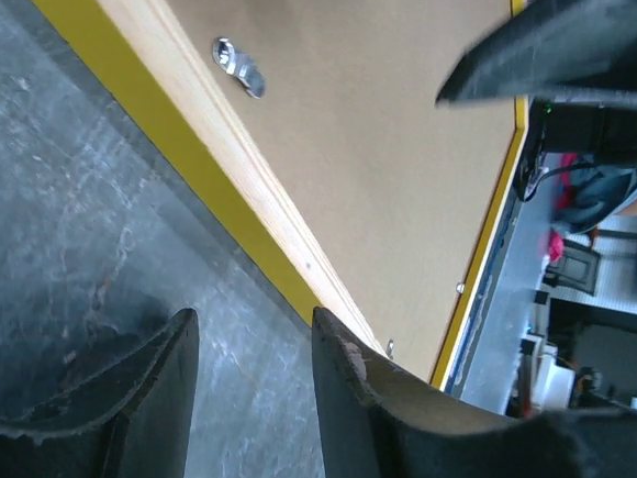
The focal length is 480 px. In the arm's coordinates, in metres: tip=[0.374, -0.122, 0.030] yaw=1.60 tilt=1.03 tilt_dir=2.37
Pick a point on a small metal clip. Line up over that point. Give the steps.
Small metal clip: at (230, 58)
Where the gripper would land: (206, 304)
Gap right in the image ≈ -0.001 m
Gap up in the image ≈ 0.076 m
Image right, in the arm's axes = (cos(yaw), sin(yaw)) = (cos(1.60), sin(1.60)) = (-0.029, 1.000)
Image up, in the arm's axes = (-sin(yaw), cos(yaw)) = (-1.000, -0.029)
Move = gap right × image right + gap up × image up = -0.001 × (-0.029, 1.000) + 0.076 × (-1.000, -0.029) = (-0.076, -0.003) m
Target = tip + move = (0.374, -0.122) + (-0.076, -0.003) = (0.298, -0.125) m
Distance to move = √((-0.076)² + (-0.003)²) = 0.076 m
Lined up before moving (within 0.02 m)? 0.076 ≥ 0.02, so no
